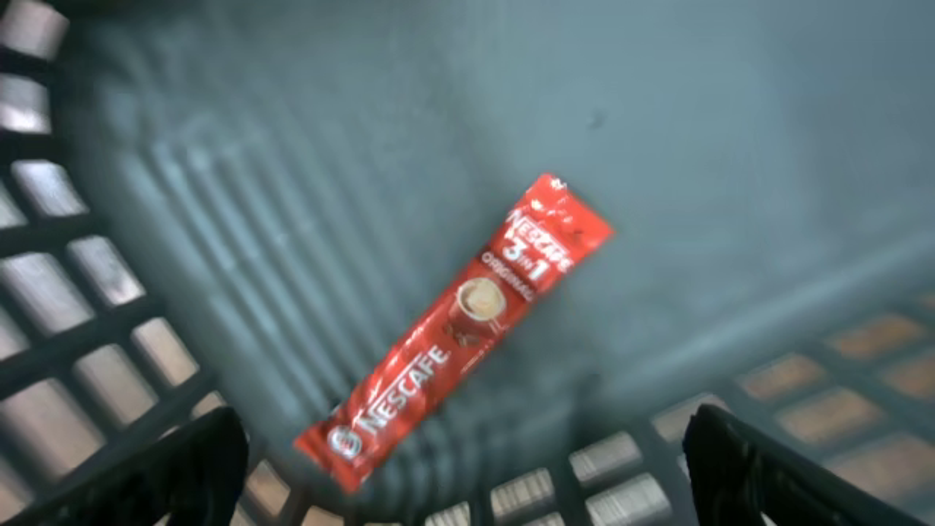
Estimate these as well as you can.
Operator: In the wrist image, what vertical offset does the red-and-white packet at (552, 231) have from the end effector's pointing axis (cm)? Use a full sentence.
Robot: Looking through the wrist camera, the vertical separation between the gripper's forward line and the red-and-white packet is 0.4 cm up.
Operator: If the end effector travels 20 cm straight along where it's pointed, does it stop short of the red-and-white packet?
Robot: Nope
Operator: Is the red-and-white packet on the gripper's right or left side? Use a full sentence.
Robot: The side of the gripper that the red-and-white packet is on is the right.
